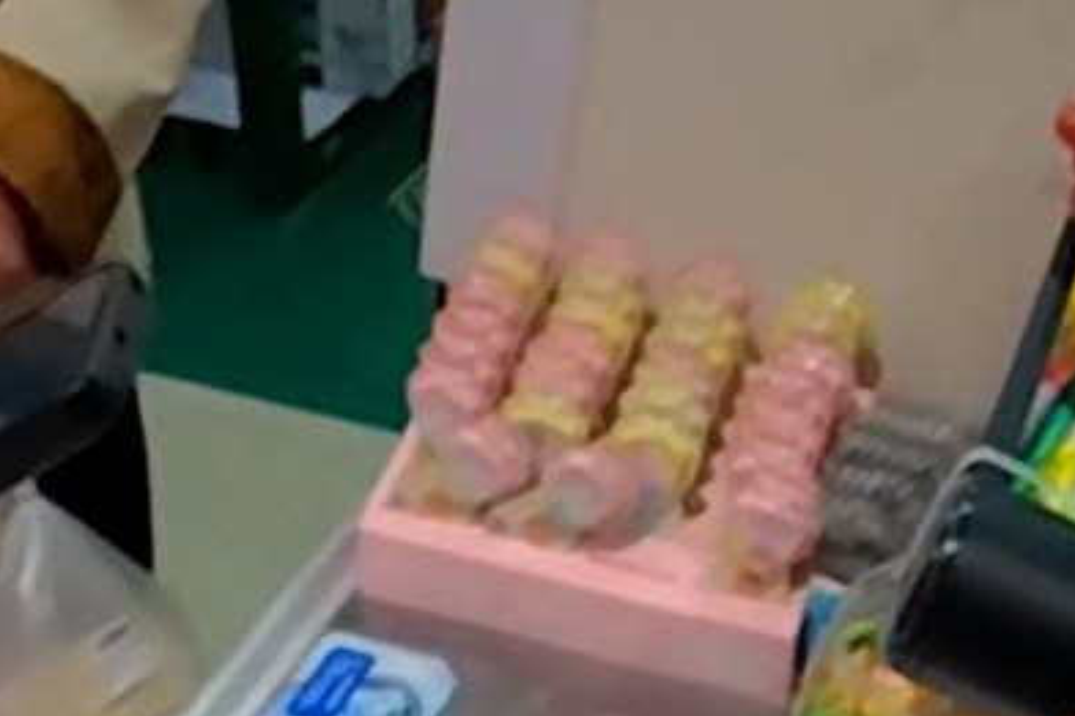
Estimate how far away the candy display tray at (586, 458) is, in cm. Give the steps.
Edges: (408, 386), (825, 498)
True size ≈ 22.8 cm
Size in the image = sqrt((825 - 408)^2 + (498 - 386)^2) = 432 px
Focal length ≈ 1810 px
Depth = focal length * true size / size in the image = 1810 * 22.8 / 432 = 95.5 cm
